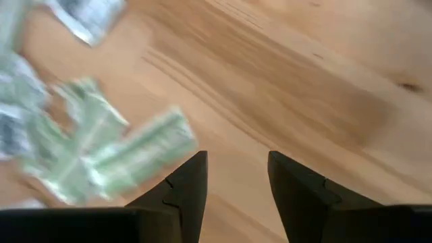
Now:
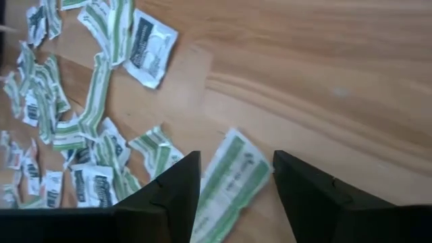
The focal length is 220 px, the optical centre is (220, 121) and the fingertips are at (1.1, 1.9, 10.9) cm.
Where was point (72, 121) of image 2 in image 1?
out of view
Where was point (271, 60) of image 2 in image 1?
[203, 58]
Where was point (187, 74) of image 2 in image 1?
[130, 43]
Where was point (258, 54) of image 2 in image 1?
[193, 49]
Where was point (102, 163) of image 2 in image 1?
[11, 102]
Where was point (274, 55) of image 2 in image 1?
[205, 55]
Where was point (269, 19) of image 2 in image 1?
[205, 26]
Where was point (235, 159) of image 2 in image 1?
[170, 128]
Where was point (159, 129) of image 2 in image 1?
[95, 85]
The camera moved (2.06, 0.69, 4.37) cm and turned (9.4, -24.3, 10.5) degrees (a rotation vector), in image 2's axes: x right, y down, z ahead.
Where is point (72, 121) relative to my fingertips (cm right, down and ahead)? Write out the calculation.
Match in image 1: out of view, so can't triangulate
Estimated depth ≈ 24.0 cm
Right of the camera ≈ -16.3 cm
Down from the camera ≈ 0.0 cm
From the fingertips = (right, down, depth) - fingertips = (-16.3, 0.0, 24.0) - (1.1, 1.9, 10.9) = (-17.4, -1.9, 13.1) cm
Between the fingers? no
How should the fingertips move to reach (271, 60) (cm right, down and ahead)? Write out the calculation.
Match in image 1: (203, 58)
Lens distortion: small
Without the rotation = (203, 58) rotated by (-9.4, 24.3, -10.5) degrees = (290, 89)
Shift in y = 89 - 60 = 29 px
Pixels from centre = 89 - 121 = -32 px
Depth = (focal length × move down - pixels from centre × move ahead) / shift = (220 × 0.69 - (-32) × 4.37) / 29 = (151.8 - (-139.84)) / 29 = 291.64 / 29 = 10.1 cm
Right of the camera = (x - centre x) × depth / focal length = (271 - 220) × 10.1 / 220 = 2.3 cm
Down from the camera = (y - centre y) × depth / focal length = (60 - 121) × 10.1 / 220 = -2.8 cm
From the fingertips = (right, down, depth) - fingertips = (2.3, -2.8, 10.1) - (1.1, 1.9, 10.9) = (1.2, -4.7, -0.8) cm
Between the fingers? no
